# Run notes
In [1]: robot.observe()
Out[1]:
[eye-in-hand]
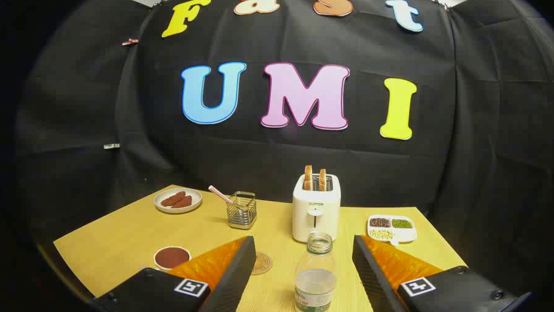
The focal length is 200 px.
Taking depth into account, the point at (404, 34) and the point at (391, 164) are 727 millimetres apart.
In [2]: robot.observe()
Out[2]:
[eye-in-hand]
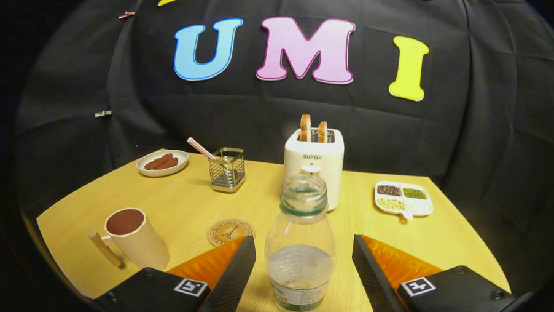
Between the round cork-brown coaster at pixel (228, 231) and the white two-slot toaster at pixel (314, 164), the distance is 221 millimetres.
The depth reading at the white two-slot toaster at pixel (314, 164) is 385 millimetres.
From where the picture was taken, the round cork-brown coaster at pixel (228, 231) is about 347 millimetres away.
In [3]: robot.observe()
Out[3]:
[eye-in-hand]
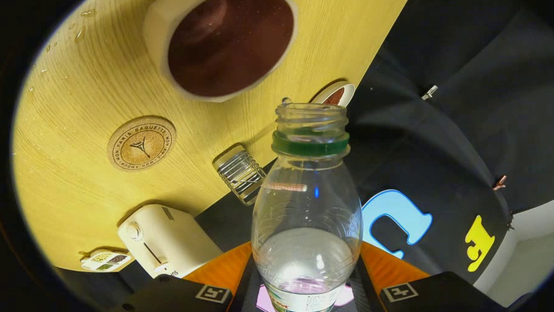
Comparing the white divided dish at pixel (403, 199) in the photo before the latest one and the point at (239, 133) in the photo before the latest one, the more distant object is the point at (239, 133) in the photo before the latest one.
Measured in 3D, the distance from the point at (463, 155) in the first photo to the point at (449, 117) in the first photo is 214 millimetres.
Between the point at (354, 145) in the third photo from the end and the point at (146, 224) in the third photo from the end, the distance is 857 millimetres.
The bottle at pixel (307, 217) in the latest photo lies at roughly 81 millimetres from the camera.
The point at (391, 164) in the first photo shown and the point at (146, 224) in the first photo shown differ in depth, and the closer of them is the point at (146, 224) in the first photo shown.
